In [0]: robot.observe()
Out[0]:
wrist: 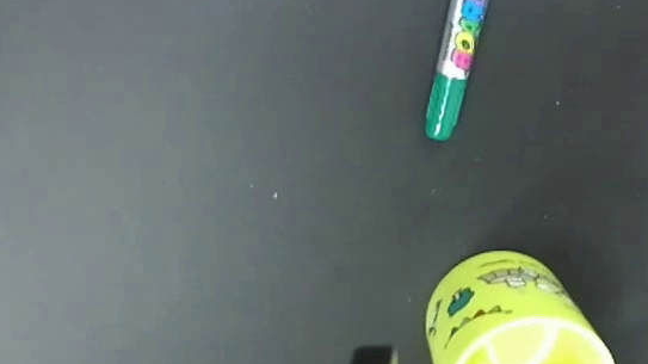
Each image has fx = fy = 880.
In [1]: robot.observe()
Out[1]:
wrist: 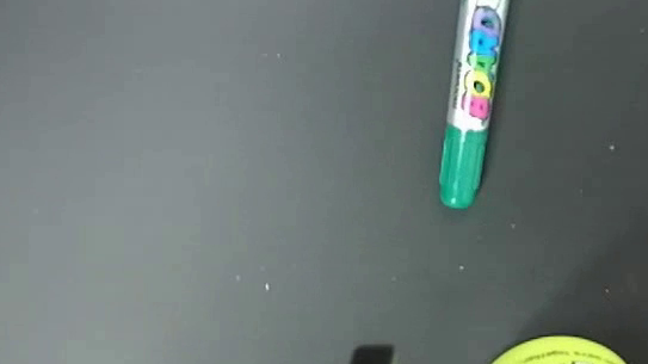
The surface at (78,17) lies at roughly 0.370 m from the camera.
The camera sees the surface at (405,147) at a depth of 0.366 m.
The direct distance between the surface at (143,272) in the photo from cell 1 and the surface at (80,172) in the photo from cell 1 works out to 0.049 m.
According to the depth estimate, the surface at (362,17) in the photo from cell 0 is 0.456 m from the camera.
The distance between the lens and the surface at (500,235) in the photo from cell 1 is 0.370 m.
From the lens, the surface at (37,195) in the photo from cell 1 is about 0.391 m away.
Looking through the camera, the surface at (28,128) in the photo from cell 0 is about 0.471 m away.
